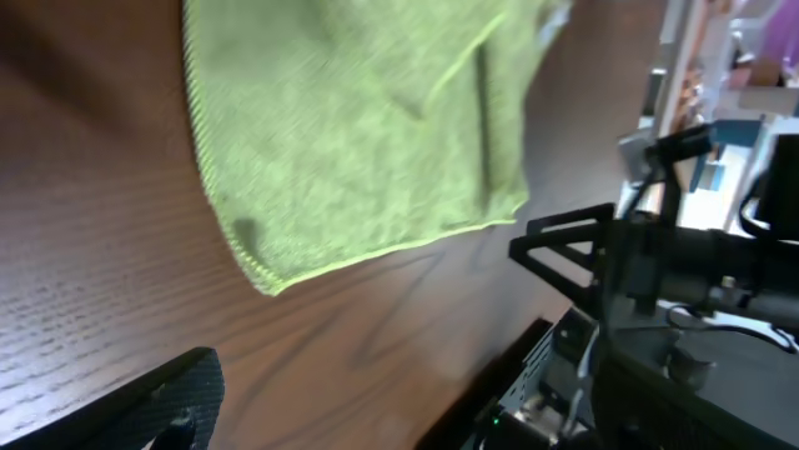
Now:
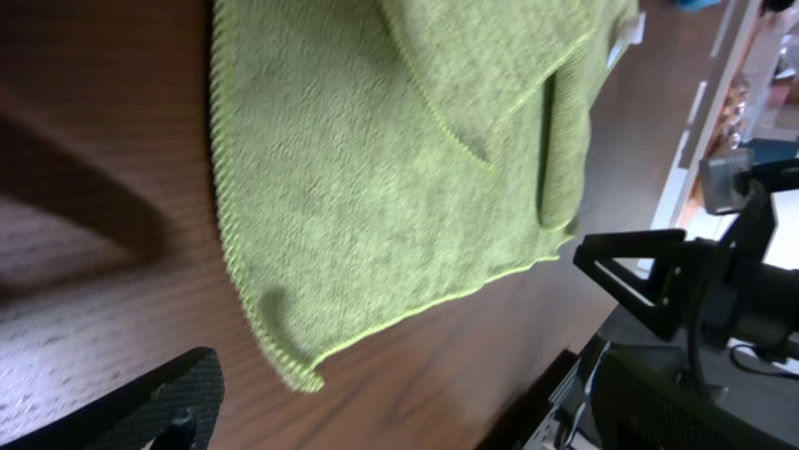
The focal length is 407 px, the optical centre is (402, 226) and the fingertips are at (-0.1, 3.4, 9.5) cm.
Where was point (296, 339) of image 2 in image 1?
[267, 263]
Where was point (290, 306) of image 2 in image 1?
[260, 234]
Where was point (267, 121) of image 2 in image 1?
[232, 81]
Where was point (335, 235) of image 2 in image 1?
[293, 179]
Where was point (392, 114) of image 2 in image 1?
[335, 81]
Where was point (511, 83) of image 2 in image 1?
[439, 57]
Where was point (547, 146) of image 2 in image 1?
[486, 116]
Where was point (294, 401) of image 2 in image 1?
[271, 323]
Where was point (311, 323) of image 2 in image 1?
[279, 252]
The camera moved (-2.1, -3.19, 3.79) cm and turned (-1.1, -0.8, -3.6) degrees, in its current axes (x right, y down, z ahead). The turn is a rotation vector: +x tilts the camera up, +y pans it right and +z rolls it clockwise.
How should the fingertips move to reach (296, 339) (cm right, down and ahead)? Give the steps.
Same point in image 1: (267, 263)
Lens distortion: small
With the camera's turn undone = (267, 263) rotated by (1.1, 0.8, 3.6) degrees = (272, 247)
Shift in y = 247 - 339 = -92 px
Pixels from centre = 247 - 226 = 21 px
Depth = (focal length * move down - pixels from centre * move ahead) / shift = (407 * (-3.19) - 21 * 3.79) / (-92) = (-1298.33 - 79.59) / (-92) = -1377.92 / (-92) = 15.0 cm
Right of the camera = (x - centre x) * depth / focal length = (296 - 402) * 15.0 / 407 = -3.9 cm
Down from the camera = (y - centre y) * depth / focal length = (339 - 226) * 15.0 / 407 = 4.2 cm
From the fingertips = (right, down, depth) - fingertips = (-3.9, 4.2, 15.0) - (-0.1, 3.4, 9.5) = (-3.8, 0.8, 5.5) cm
Between the fingers? no
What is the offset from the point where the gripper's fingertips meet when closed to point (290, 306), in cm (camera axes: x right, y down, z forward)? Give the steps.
Same point in image 1: (260, 234)
Lens distortion: small
With the camera's turn undone = (260, 234) rotated by (1.1, 0.8, 3.6) degrees = (266, 217)
Shift in y = 217 - 306 = -89 px
Pixels from centre = 217 - 226 = -9 px
Depth = (focal length * move down - pixels from centre * move ahead) / shift = (407 * (-3.19) - (-9) * 3.79) / (-89) = (-1298.33 - (-34.11)) / (-89) = -1264.22 / (-89) = 14.2 cm
Right of the camera = (x - centre x) * depth / focal length = (290 - 402) * 14.2 / 407 = -3.9 cm
Down from the camera = (y - centre y) * depth / focal length = (306 - 226) * 14.2 / 407 = 2.8 cm
From the fingertips = (right, down, depth) - fingertips = (-3.9, 2.8, 14.2) - (-0.1, 3.4, 9.5) = (-3.8, -0.6, 4.7) cm
Between the fingers? no
